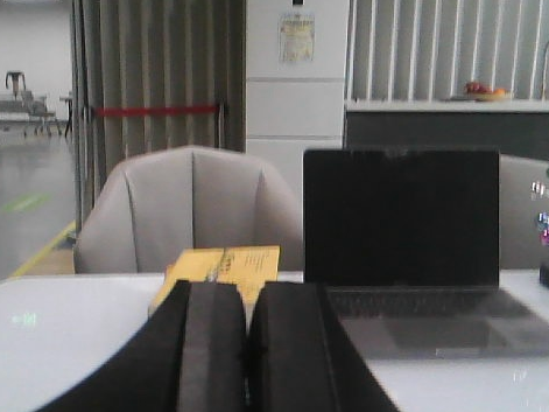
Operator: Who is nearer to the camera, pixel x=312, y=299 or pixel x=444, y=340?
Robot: Pixel x=312, y=299.
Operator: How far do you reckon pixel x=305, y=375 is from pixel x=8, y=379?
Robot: 61.0 centimetres.
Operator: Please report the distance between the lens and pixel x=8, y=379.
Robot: 60.2 centimetres.
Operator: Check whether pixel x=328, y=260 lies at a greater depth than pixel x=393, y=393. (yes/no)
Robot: Yes.
